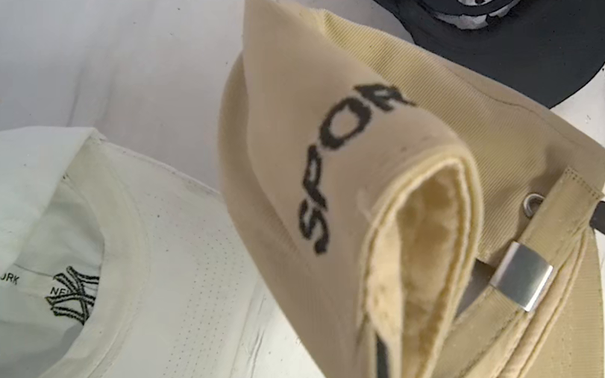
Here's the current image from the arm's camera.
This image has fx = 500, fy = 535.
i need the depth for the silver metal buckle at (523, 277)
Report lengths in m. It's roughly 0.191 meters from the lens.
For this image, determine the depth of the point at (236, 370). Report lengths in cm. Roughly 38.2 centimeters from the viewpoint.
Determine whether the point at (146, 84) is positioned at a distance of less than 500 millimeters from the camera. Yes.
